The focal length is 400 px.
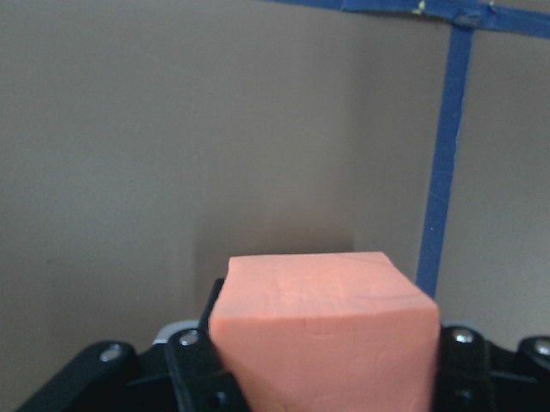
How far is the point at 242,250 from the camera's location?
18.0cm

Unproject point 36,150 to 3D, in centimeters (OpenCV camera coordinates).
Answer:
(-10.2, -2.3, 16.6)

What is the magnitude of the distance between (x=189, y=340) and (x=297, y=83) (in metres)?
0.119

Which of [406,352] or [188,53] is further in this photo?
[188,53]

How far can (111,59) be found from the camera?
0.167m

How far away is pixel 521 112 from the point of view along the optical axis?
191 millimetres

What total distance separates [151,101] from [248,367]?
0.118 meters

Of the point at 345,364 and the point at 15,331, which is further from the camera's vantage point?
the point at 15,331

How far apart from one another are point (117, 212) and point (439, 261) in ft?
0.494

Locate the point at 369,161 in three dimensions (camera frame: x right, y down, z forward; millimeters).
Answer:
(42, -20, 184)

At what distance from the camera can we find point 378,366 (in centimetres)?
11.1

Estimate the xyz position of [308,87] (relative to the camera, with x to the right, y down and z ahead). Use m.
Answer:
(0.013, -0.053, 0.178)

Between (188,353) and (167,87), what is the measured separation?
11.4cm

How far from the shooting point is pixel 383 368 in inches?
4.37

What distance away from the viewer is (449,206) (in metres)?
0.191

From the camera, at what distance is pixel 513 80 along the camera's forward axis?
0.189 m

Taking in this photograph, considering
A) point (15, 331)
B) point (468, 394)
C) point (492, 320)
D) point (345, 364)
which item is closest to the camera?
point (468, 394)

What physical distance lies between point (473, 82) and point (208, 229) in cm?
14.1

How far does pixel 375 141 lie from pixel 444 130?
0.112ft

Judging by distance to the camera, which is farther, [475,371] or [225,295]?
[225,295]

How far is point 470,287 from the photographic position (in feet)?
0.641

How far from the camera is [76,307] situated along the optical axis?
0.567 feet

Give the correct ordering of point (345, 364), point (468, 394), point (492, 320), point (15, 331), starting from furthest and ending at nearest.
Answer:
point (492, 320) → point (15, 331) → point (345, 364) → point (468, 394)
